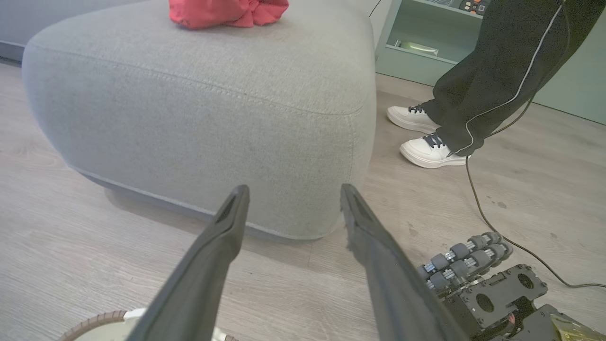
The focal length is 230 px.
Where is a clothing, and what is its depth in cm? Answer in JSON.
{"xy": [533, 31], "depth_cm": 52.7}
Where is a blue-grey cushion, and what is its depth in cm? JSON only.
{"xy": [183, 112], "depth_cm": 28.2}
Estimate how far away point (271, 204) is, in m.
0.338
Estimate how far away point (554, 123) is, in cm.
136.2
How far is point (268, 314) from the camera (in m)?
0.396
